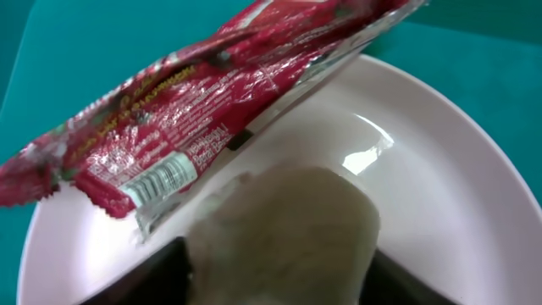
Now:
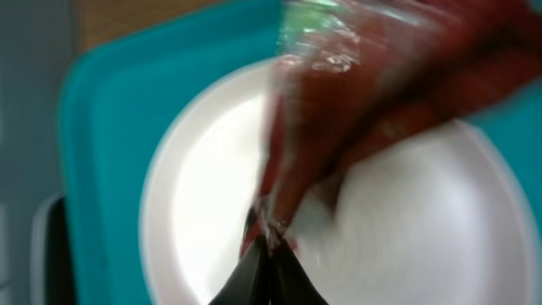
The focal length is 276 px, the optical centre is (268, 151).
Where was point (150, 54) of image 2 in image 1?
out of view
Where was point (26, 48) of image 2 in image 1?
out of view
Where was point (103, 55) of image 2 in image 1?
out of view
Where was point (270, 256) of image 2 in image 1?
on the gripper
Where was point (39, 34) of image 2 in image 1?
out of view
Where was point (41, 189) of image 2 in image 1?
out of view
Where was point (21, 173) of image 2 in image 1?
out of view
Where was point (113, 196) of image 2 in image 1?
[17, 130]
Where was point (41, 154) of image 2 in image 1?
out of view
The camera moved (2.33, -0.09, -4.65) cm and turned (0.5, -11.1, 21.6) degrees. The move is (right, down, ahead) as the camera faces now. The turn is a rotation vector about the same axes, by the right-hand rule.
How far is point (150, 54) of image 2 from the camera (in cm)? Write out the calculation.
In image 1: out of view, so can't triangulate
Depth ≈ 18.4 cm
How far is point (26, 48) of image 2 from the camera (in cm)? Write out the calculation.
In image 1: out of view, so can't triangulate
Depth ≈ 18.5 cm
